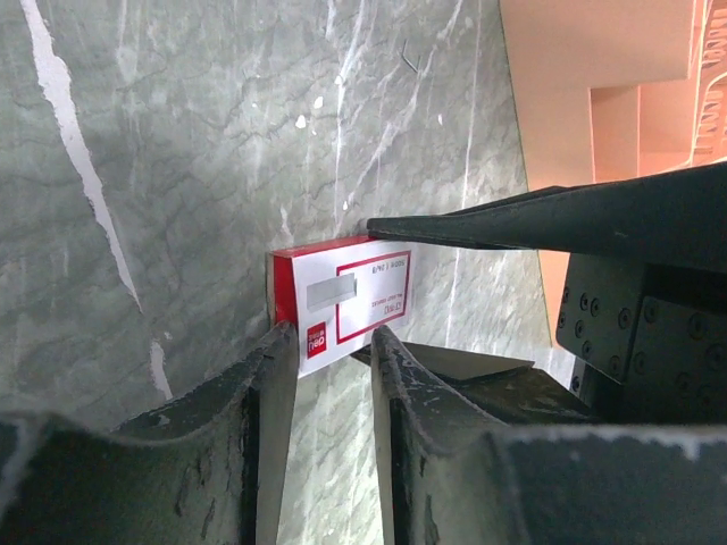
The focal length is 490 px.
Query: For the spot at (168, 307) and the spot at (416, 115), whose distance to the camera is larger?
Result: the spot at (416, 115)
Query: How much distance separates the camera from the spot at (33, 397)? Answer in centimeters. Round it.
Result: 10 cm
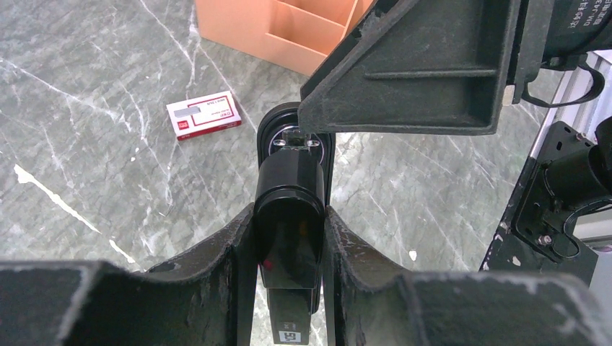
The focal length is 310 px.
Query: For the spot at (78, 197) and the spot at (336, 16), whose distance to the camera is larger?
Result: the spot at (336, 16)
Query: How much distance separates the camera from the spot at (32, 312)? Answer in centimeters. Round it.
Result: 3 cm
